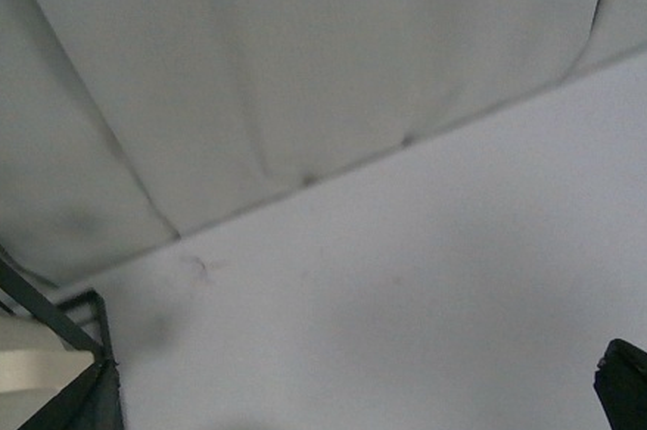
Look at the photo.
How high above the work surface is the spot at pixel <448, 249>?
0.0 inches

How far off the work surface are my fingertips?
10.3 inches

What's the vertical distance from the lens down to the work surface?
14.0 inches

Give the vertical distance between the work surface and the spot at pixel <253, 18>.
7.1 inches

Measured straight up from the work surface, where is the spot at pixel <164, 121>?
5.4 inches

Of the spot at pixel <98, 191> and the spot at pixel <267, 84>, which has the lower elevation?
the spot at pixel <98, 191>

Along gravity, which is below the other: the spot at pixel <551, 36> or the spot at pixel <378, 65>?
the spot at pixel <551, 36>

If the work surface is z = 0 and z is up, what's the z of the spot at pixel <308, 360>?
0.0 inches

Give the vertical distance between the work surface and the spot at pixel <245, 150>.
3.1 inches

